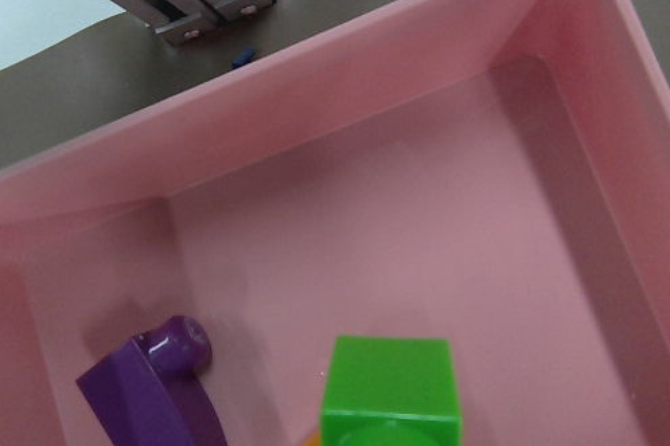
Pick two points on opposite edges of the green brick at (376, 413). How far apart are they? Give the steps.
True size ≈ 3.0 cm
Edges: (321, 412), (460, 416)
Size in the image = sqrt((460 - 321)^2 + (416 - 412)^2) = 139 px
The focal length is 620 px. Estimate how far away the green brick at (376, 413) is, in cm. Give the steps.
Distance from the camera = focal length * true size / size in the image = 620 * 3.0 / 139 = 13.4 cm
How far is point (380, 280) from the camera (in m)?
0.305
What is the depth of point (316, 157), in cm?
31.9
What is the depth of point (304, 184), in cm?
31.9
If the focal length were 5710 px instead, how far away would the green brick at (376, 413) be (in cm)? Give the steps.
Distance from the camera = focal length * true size / size in the image = 5710 * 3.0 / 139 = 123.2 cm
